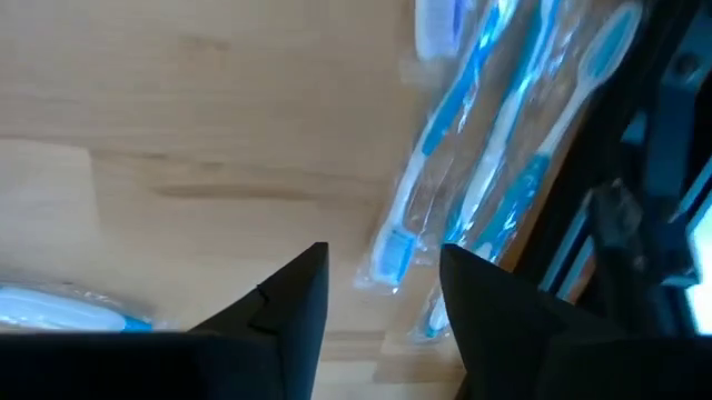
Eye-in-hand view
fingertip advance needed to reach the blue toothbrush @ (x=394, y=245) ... 7 cm.
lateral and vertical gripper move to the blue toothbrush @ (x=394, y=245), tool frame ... 1 cm to the right / 3 cm down.
